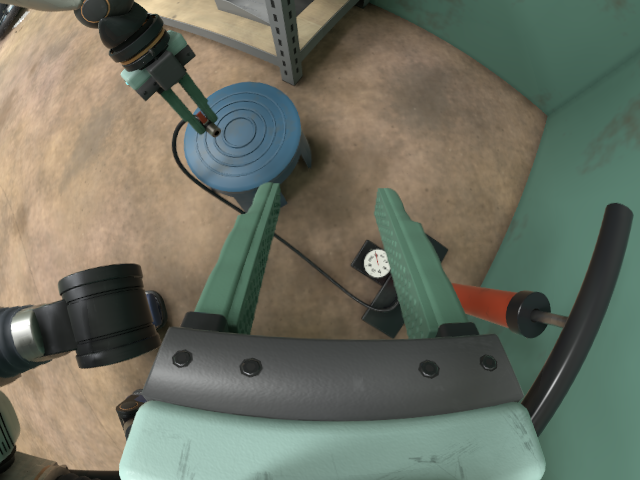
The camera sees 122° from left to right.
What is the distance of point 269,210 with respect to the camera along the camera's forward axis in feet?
0.439

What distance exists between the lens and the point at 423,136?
2.213 feet

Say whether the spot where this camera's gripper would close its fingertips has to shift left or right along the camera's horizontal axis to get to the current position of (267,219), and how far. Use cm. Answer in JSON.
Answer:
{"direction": "left", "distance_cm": 2.7}

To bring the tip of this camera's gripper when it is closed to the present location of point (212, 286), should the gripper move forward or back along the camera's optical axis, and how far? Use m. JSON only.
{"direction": "back", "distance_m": 0.077}

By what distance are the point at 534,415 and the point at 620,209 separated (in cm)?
16.6

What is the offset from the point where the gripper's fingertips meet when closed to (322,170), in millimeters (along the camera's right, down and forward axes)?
(1, -135, 503)

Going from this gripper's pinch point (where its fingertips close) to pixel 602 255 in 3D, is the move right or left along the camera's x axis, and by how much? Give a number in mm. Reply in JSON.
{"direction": "right", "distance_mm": 201}

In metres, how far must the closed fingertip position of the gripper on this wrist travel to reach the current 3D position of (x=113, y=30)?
0.272

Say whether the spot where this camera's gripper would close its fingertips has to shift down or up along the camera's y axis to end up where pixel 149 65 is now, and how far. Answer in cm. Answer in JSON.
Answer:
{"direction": "up", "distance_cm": 16.5}

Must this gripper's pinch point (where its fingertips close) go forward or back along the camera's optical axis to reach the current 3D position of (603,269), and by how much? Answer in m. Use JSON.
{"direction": "back", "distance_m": 0.021}

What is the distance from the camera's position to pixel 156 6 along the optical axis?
61.3 centimetres

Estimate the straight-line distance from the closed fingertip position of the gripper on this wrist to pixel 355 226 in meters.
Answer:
0.499

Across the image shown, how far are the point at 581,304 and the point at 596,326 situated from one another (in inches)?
0.79

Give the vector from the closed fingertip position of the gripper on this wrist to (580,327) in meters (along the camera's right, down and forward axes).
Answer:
(0.172, 0.082, -0.023)

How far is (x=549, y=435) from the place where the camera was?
237 mm

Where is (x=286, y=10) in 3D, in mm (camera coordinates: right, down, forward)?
(-60, -412, 429)

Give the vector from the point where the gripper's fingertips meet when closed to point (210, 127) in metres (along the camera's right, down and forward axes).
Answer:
(-0.158, -0.134, 0.216)

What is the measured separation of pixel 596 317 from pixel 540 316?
6.1cm

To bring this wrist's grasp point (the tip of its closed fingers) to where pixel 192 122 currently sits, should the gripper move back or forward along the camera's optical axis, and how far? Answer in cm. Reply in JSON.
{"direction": "forward", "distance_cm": 19.8}

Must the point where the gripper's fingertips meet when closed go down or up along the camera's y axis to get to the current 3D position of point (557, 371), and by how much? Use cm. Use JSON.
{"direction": "down", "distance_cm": 11.0}
